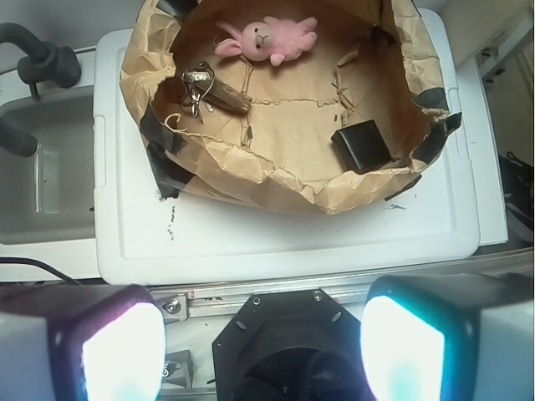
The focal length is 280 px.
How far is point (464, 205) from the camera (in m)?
0.292
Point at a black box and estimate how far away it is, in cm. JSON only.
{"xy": [362, 145], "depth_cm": 26.9}
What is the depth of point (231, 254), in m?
0.295
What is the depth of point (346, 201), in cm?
18.8
